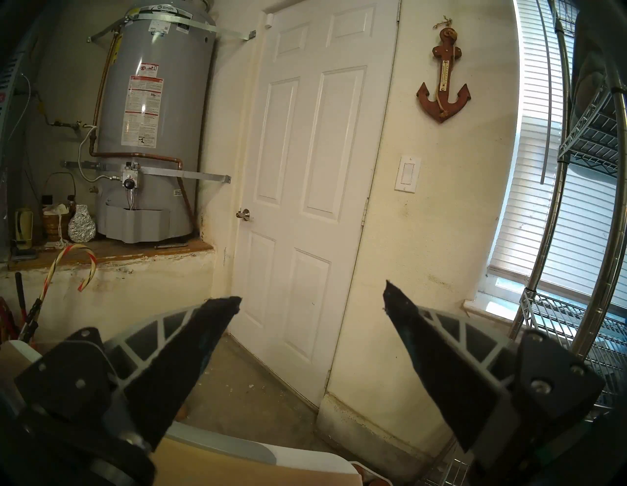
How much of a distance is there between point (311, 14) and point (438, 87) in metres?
0.817

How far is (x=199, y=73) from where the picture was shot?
1342 millimetres

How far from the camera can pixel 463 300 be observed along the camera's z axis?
67.9 centimetres

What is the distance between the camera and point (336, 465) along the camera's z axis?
0.883 ft

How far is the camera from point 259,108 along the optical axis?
1.273 meters

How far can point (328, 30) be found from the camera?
95.0 centimetres

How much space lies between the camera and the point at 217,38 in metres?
1.444

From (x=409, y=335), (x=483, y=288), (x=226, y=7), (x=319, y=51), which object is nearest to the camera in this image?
(x=409, y=335)

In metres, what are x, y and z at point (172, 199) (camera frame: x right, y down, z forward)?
(-0.826, -0.236, 1.371)

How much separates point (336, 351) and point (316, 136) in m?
0.950

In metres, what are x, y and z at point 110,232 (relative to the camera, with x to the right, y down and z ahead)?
(-1.130, -0.031, 1.206)

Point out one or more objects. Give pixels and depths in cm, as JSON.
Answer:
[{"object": "door", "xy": [305, 152], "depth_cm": 108.5}]

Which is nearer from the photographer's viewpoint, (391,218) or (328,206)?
(391,218)

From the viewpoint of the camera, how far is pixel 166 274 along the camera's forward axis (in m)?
1.338

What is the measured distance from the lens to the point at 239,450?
10.45 inches

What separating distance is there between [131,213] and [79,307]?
0.551 meters

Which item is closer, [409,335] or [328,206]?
[409,335]

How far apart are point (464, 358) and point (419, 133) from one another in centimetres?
81.8
